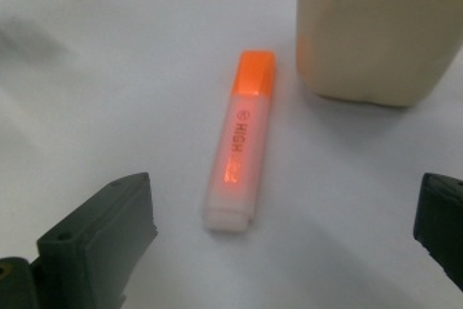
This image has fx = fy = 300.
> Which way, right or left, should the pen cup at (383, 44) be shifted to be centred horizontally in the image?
Left
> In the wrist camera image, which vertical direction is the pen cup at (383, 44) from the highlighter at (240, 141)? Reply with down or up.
Up
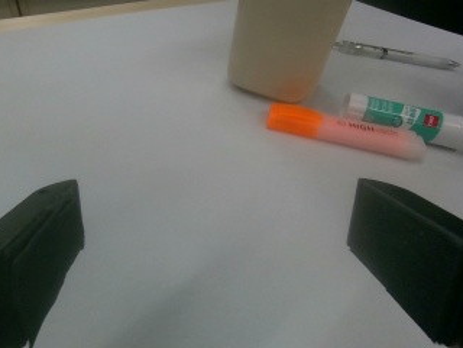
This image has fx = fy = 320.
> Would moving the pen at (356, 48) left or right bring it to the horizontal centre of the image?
Left
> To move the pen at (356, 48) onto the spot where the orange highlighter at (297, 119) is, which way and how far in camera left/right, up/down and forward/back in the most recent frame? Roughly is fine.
12 centimeters to the left, then 11 centimeters down, then 14 centimeters back
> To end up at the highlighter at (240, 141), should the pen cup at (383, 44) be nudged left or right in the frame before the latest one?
Left
